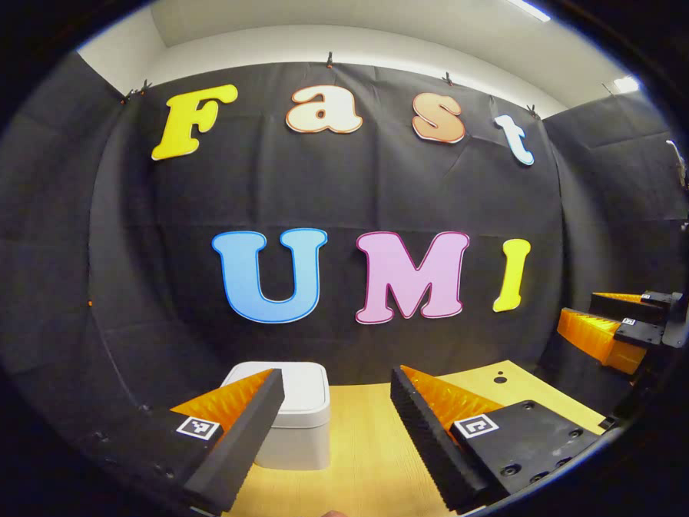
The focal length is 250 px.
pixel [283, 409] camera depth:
13 inches.
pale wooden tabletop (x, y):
[376, 444]
